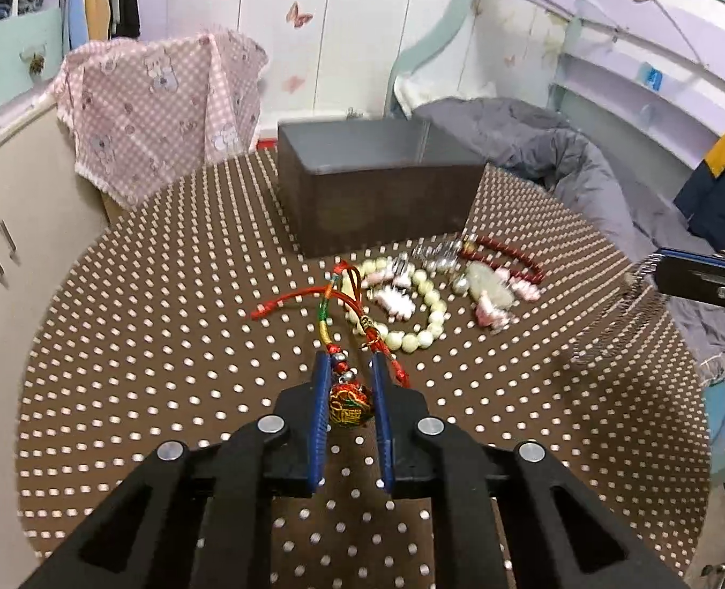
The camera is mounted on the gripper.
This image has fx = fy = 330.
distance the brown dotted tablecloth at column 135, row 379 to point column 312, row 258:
13.7 cm
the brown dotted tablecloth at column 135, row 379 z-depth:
14.0 cm
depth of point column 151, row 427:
12.5 cm
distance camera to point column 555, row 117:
130.6 cm
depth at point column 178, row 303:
17.9 cm
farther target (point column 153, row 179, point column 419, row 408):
Point column 153, row 179
